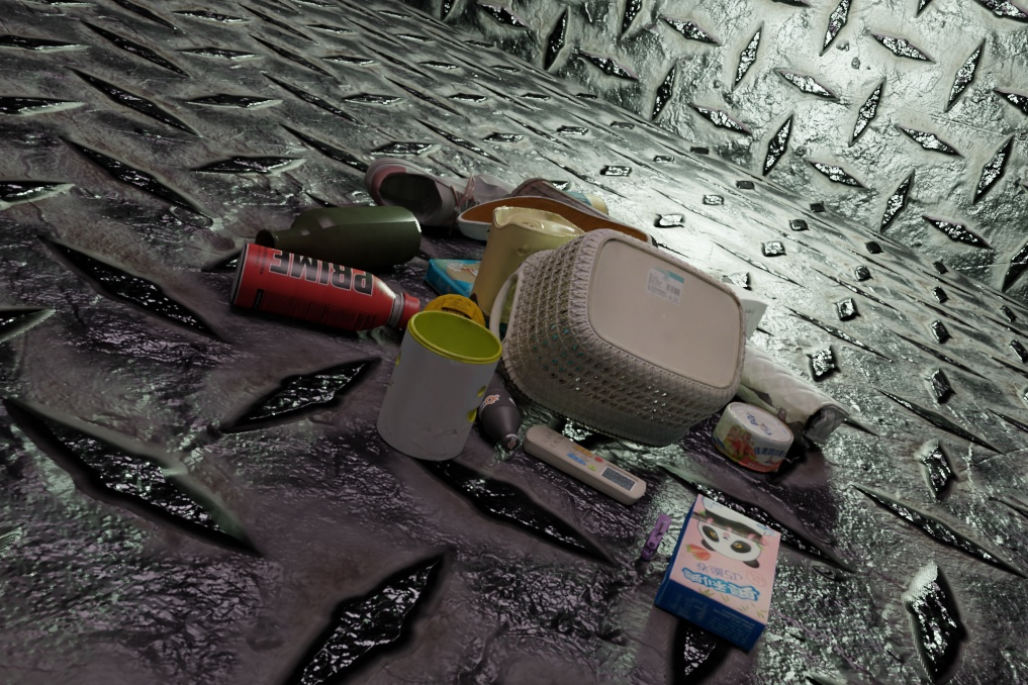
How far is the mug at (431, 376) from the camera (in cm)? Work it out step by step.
Edge pixels: (460, 315), (409, 456)
True size ~ 13.0 cm
Size in pixels = sqrt((460 - 409)**2 + (456 - 315)**2) = 150 px
Focal length ~ 930 px
Distance from the camera = focal length * true size / size in pixels = 930 * 13.0 / 150 = 80.6 cm
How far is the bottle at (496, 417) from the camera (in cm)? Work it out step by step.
Edge pixels: (494, 372), (510, 451)
True size ~ 7.7 cm
Size in pixels = sqrt((510 - 494)**2 + (451 - 372)**2) = 81 px
Distance from the camera = focal length * true size / size in pixels = 930 * 7.7 / 81 = 88.4 cm
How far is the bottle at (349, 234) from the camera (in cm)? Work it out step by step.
Edge pixels: (255, 238), (422, 238)
True size ~ 18.9 cm
Size in pixels = 422 - 255 = 167 px
Distance from the camera = focal length * true size / size in pixels = 930 * 18.9 / 167 = 105.3 cm
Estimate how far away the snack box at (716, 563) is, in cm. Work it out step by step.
Edge pixels: (749, 518), (699, 626)
True size ~ 10.4 cm
Size in pixels = sqrt((749 - 699)**2 + (626 - 518)**2) = 119 px
Distance from the camera = focal length * true size / size in pixels = 930 * 10.4 / 119 = 81.3 cm
